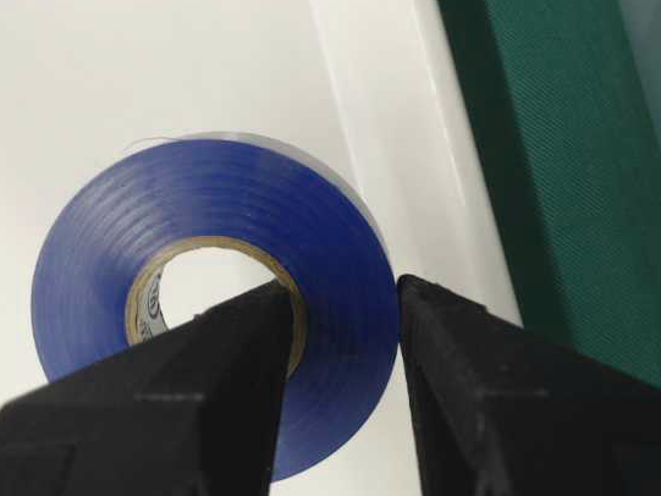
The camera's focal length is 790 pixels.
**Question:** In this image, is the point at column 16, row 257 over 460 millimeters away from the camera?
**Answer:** No.

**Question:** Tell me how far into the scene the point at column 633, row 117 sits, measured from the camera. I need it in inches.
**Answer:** That's 11.0 inches.

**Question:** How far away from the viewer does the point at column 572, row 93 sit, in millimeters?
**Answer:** It's roughly 277 millimeters from the lens.

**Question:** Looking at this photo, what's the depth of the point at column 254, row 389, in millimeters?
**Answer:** Close to 122 millimeters.

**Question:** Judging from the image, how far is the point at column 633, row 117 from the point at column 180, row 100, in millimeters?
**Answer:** 157 millimeters or so.

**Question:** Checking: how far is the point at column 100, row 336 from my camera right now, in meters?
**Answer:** 0.149 meters, roughly.

